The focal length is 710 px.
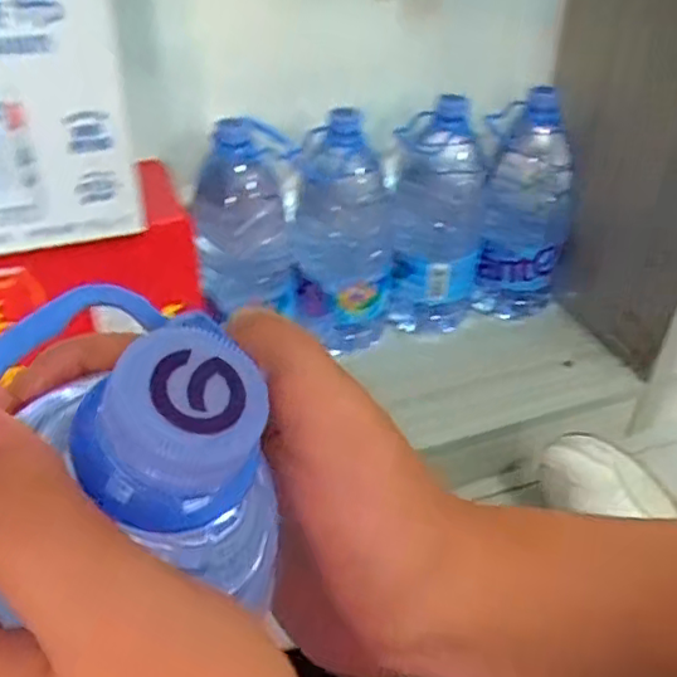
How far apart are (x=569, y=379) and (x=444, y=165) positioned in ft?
0.819

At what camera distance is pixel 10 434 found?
0.437 feet

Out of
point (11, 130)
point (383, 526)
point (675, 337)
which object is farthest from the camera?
point (675, 337)

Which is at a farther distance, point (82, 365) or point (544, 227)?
point (544, 227)

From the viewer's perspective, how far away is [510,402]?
694mm

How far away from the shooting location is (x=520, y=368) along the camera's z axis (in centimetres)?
72.7

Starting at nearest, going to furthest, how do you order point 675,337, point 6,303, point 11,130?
point 11,130, point 6,303, point 675,337

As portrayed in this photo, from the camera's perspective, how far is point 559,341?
75.6 centimetres

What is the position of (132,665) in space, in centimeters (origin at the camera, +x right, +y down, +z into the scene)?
(-3.5, 5.6, 12.2)

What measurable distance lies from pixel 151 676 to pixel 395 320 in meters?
0.652

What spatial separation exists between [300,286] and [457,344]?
181 millimetres

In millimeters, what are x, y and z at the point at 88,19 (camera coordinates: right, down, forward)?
(-156, -199, 443)

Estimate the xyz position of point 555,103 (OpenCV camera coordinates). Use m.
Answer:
(0.202, -0.219, 0.662)

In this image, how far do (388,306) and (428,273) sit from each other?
0.061 meters

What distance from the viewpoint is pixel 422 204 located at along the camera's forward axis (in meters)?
0.706

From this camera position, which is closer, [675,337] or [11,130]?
[11,130]

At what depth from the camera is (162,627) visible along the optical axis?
0.128m

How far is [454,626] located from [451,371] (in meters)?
0.539

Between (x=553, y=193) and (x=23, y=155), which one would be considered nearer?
(x=23, y=155)

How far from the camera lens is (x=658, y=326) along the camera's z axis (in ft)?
2.259

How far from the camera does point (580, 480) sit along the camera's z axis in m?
0.600

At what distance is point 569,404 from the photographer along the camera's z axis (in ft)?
2.288

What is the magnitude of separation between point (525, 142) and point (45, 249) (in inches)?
18.39
